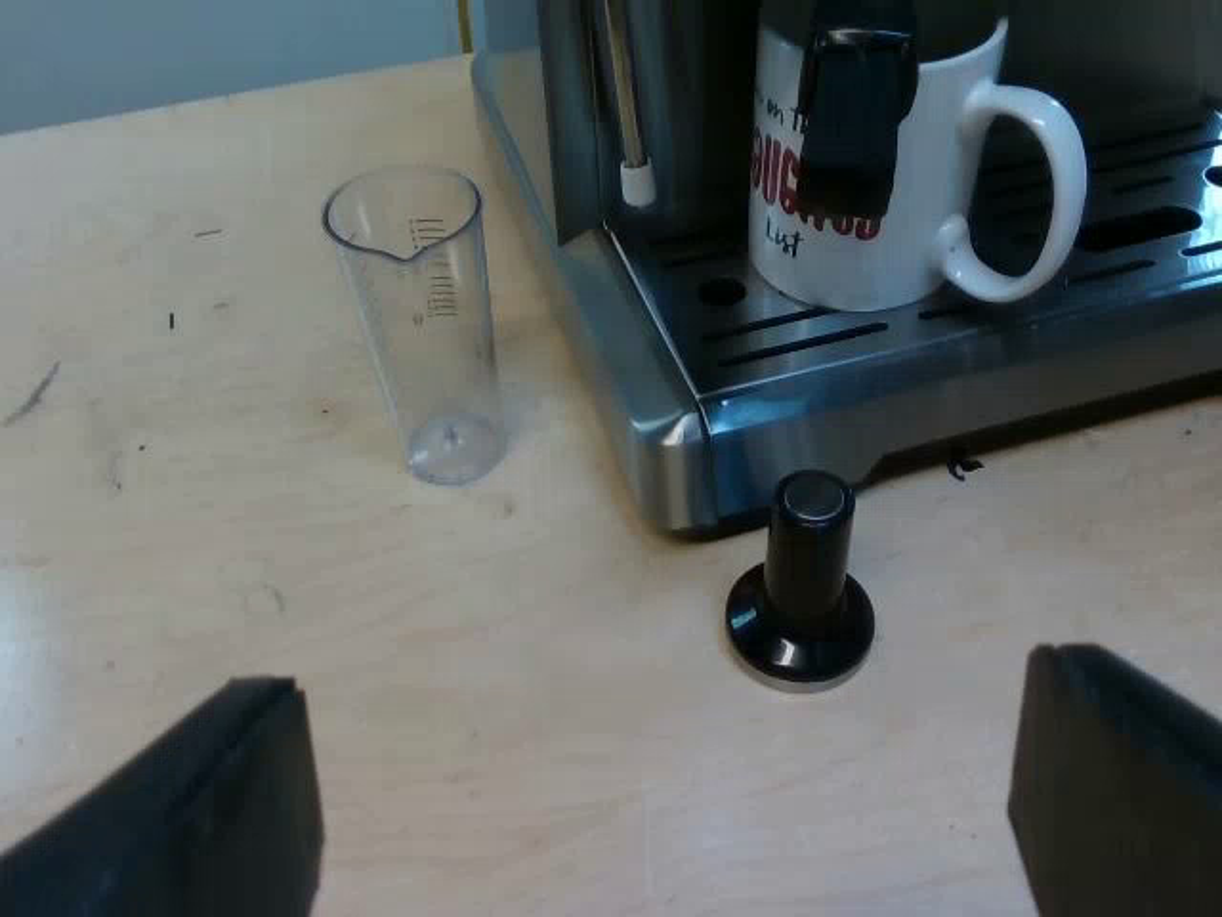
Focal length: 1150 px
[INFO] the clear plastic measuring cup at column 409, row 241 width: 1.7 in.
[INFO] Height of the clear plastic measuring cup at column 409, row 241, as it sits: 4.4 in.
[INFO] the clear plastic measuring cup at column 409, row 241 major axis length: 4.6 in.
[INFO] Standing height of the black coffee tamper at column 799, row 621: 2.8 in.
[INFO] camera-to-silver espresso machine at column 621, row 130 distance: 16.6 in.
